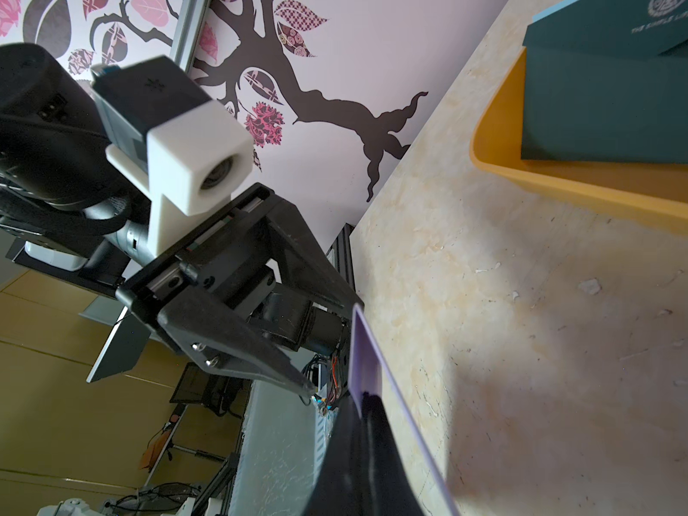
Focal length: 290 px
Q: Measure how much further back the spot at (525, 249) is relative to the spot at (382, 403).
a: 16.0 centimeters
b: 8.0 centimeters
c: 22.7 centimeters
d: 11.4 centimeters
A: a
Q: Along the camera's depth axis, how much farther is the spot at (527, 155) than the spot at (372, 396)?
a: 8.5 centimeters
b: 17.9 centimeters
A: b
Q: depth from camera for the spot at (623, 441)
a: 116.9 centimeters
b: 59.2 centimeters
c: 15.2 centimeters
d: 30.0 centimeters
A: c
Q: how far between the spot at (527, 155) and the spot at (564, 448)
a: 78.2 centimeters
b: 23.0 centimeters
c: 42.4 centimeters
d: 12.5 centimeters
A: b
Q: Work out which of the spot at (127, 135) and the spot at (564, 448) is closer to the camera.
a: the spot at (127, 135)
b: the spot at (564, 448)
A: a
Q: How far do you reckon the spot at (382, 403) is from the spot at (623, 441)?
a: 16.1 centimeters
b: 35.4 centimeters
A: a
